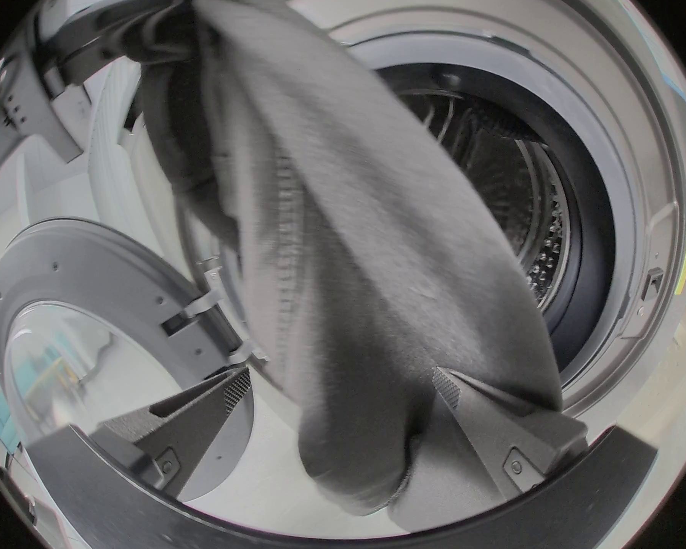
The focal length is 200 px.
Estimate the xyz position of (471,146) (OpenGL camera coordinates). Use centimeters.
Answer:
(22.3, 21.8, -26.8)

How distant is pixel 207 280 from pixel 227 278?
4.1cm

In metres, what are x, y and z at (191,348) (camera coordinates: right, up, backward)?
(-0.158, -0.079, -0.169)

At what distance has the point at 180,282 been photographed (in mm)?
168

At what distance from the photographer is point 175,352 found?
0.519ft

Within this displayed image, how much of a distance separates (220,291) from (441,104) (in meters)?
0.443

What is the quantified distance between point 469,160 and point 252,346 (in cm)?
44.6

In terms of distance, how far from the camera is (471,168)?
0.286 m

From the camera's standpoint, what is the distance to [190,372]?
0.167 metres

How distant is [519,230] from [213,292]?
19.86 inches

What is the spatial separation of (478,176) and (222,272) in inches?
16.47

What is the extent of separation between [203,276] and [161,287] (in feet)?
0.182

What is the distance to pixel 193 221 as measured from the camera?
6.59 inches

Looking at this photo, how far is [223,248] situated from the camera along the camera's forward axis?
0.563 feet

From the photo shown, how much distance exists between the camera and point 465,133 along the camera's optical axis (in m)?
0.261

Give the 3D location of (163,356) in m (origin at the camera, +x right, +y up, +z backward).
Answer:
(-0.184, -0.086, -0.150)

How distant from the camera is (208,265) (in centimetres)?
19.2

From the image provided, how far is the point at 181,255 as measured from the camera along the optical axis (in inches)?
7.55
